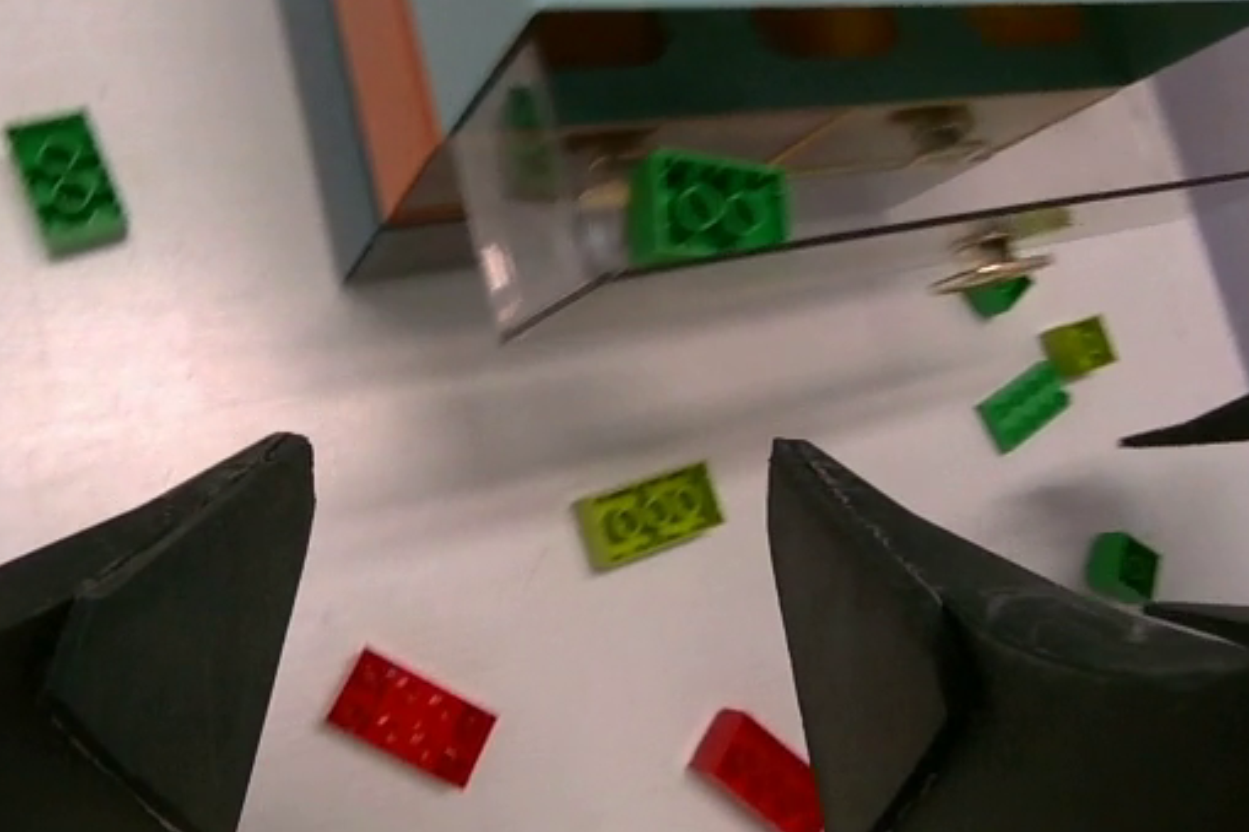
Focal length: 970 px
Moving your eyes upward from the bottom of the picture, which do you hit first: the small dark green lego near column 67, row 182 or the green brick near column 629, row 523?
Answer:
The green brick
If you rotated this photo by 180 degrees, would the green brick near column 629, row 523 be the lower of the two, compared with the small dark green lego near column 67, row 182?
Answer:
No
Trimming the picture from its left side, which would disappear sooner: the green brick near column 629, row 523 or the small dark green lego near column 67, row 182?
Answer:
The small dark green lego
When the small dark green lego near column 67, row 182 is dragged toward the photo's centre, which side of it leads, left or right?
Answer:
Right
